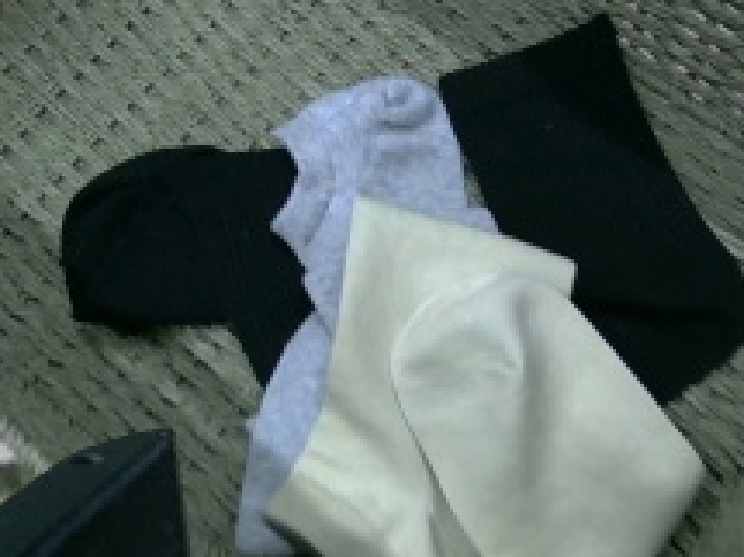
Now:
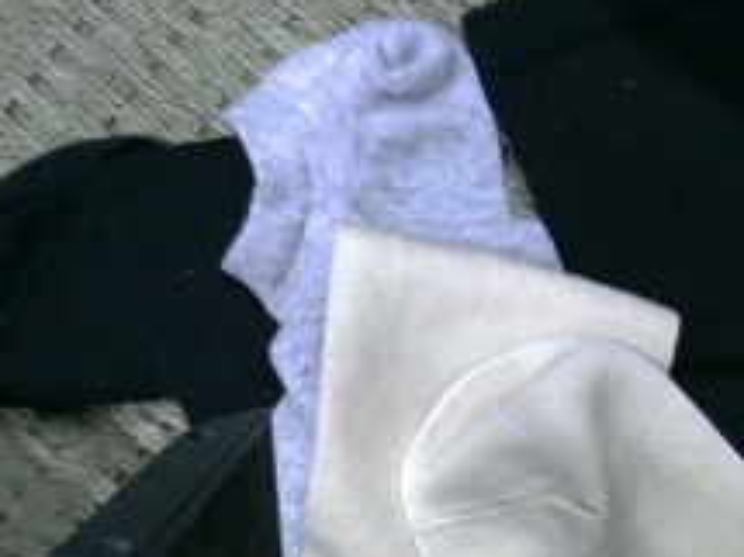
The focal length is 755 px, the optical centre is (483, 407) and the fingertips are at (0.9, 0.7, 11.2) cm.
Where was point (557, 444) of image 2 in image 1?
[495, 336]
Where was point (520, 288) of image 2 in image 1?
[473, 242]
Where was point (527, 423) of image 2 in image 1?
[476, 319]
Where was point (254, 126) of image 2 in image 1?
[296, 138]
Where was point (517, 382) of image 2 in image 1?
[470, 294]
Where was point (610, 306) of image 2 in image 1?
[531, 255]
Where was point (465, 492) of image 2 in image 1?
[433, 363]
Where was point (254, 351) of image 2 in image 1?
[288, 285]
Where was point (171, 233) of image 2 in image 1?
[233, 207]
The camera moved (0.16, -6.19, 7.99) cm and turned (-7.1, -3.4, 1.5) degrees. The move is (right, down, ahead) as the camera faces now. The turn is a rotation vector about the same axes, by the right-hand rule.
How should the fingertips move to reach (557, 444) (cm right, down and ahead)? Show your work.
Match in image 1: (495, 336)
Lens distortion: small
Without the rotation = (495, 336) rotated by (7.1, 3.4, -1.5) degrees = (537, 239)
Disparity in y = 239 - 444 = -205 px
Pixels from centre = 239 - 407 = -168 px
Depth = (focal length * move down - pixels from centre * move ahead) / disparity = (755 * (-6.19) - (-168) * 7.99) / (-205) = (-4673.45 - (-1342.32)) / (-205) = -3331.13 / (-205) = 16.2 cm
Right of the camera = (x - centre x) * depth / focal length = (557 - 483) * 16.2 / 755 = 1.6 cm
Down from the camera = (y - centre y) * depth / focal length = (444 - 407) * 16.2 / 755 = 0.8 cm
From the fingertips = (right, down, depth) - fingertips = (1.6, 0.8, 16.2) - (0.9, 0.7, 11.2) = (0.7, 0.1, 5.0) cm
Would closing now pinch that exact spot? no
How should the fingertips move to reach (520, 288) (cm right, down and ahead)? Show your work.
Match in image 1: (473, 242)
Lens distortion: small
Without the rotation = (473, 242) rotated by (7.1, 3.4, -1.5) degrees = (513, 140)
Disparity in y = 140 - 288 = -148 px
Pixels from centre = 140 - 407 = -267 px
Depth = (focal length * move down - pixels from centre * move ahead) / disparity = (755 * (-6.19) - (-267) * 7.99) / (-148) = (-4673.45 - (-2133.33)) / (-148) = -2540.12 / (-148) = 17.2 cm
Right of the camera = (x - centre x) * depth / focal length = (520 - 483) * 17.2 / 755 = 0.8 cm
Down from the camera = (y - centre y) * depth / focal length = (288 - 407) * 17.2 / 755 = -2.7 cm
From the fingertips = (right, down, depth) - fingertips = (0.8, -2.7, 17.2) - (0.9, 0.7, 11.2) = (-0.1, -3.4, 6.0) cm
Would closing now pinch that exact spot? no
